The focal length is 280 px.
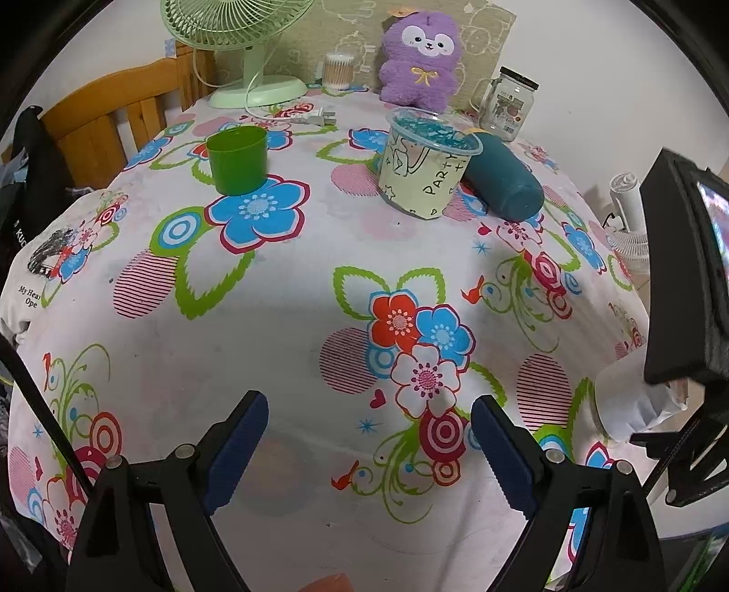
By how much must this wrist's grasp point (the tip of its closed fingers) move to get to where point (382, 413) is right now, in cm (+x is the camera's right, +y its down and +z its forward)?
(0.8, 1.5, 1.0)

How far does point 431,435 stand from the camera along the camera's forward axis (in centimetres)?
13.9

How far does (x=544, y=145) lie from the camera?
50.5 cm

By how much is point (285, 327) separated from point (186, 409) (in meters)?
0.075

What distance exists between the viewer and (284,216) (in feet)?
0.650

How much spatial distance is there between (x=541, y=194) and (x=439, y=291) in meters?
0.165

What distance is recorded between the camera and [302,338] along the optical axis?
15.4cm

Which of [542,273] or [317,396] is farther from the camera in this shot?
[542,273]

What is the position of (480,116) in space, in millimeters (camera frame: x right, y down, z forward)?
(207, -368, 382)

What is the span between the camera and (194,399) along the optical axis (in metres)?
0.125

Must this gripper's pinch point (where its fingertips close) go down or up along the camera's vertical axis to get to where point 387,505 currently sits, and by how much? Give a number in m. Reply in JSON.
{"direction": "down", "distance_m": 0.059}

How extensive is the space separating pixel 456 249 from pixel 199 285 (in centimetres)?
19.0

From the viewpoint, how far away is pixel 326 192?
22.0cm

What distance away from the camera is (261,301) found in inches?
6.31

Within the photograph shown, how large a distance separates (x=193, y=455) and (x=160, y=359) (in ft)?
0.315

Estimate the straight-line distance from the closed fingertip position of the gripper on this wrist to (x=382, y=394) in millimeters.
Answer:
19

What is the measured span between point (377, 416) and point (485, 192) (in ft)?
0.757

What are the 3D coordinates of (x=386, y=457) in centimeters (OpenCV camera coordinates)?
(1.0, 7.1, 13.0)

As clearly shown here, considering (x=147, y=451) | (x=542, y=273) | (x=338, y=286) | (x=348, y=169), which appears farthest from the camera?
(x=348, y=169)

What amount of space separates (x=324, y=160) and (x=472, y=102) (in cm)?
45.1

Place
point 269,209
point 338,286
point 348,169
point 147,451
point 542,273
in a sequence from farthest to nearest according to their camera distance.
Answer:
1. point 348,169
2. point 542,273
3. point 269,209
4. point 338,286
5. point 147,451

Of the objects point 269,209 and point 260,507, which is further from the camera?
point 269,209

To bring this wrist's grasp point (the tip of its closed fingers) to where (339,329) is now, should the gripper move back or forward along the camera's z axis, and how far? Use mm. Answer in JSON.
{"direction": "forward", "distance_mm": 30}

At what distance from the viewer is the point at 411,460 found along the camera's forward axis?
0.131m

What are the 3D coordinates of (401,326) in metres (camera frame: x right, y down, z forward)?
(0.021, 0.005, 0.168)

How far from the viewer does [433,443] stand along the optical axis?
137 mm

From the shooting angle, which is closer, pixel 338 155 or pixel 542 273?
pixel 542 273
